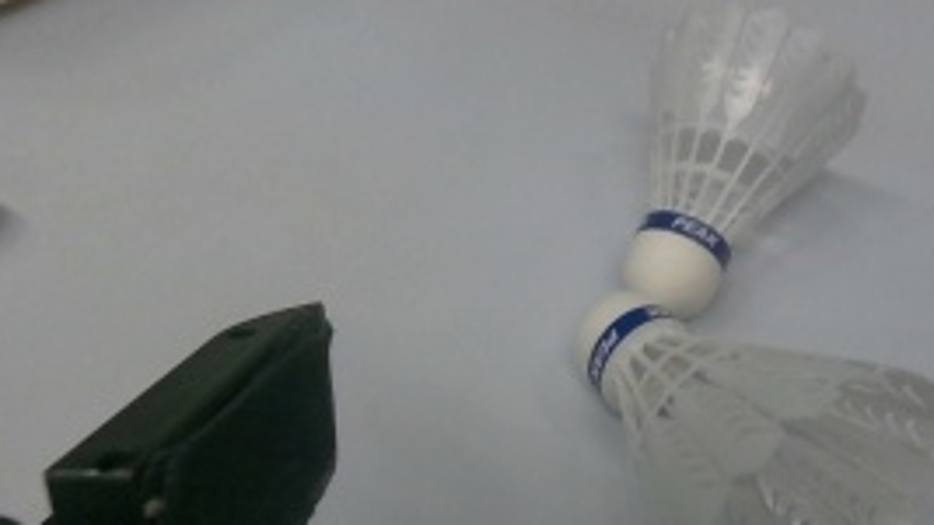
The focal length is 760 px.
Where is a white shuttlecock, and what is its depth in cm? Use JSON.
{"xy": [757, 96], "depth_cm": 20.3}
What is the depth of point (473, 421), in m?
0.19
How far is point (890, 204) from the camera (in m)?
0.24
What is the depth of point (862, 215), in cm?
23.9
